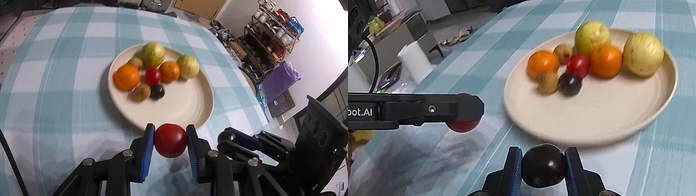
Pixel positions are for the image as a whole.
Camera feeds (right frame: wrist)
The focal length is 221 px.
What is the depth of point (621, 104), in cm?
22.6
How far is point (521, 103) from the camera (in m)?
0.261
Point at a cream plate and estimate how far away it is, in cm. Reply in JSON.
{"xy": [604, 118], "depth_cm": 21.9}
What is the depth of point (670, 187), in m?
0.150
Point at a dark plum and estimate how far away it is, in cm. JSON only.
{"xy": [543, 165], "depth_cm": 11.4}
